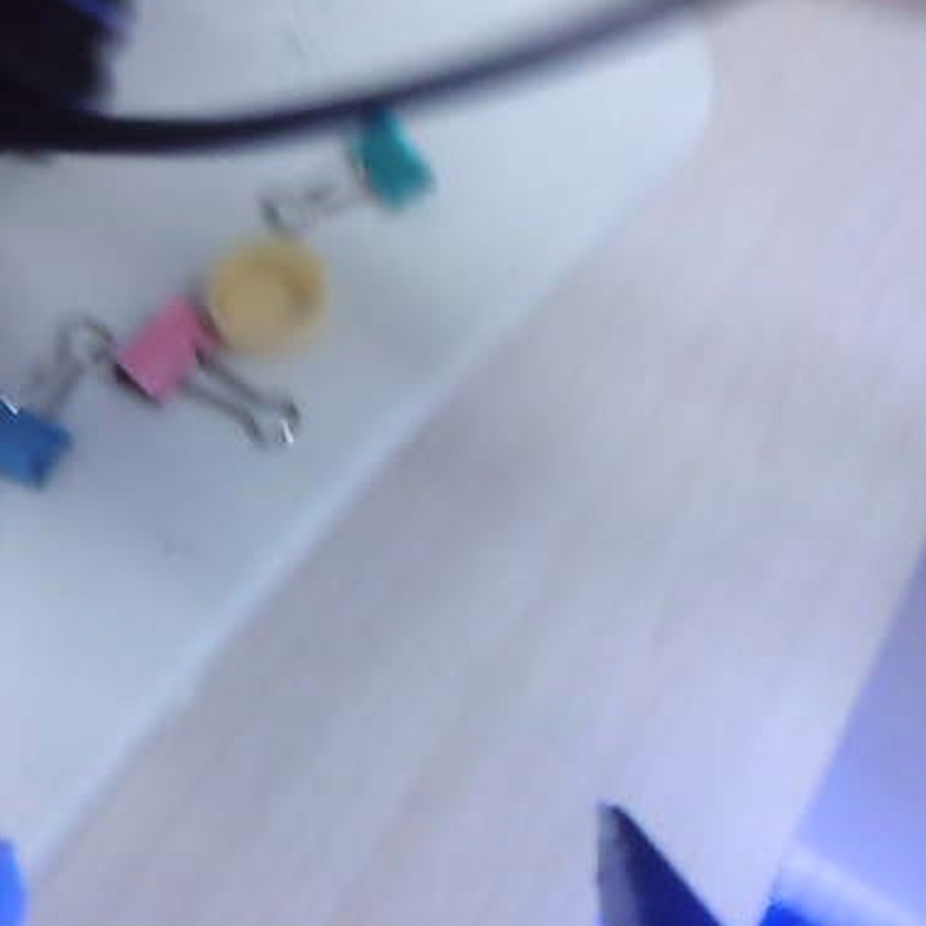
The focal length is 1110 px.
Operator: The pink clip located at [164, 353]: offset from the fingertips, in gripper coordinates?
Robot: left 58 millimeters; down 50 millimeters; forward 197 millimeters
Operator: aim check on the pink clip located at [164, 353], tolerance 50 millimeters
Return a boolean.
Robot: false
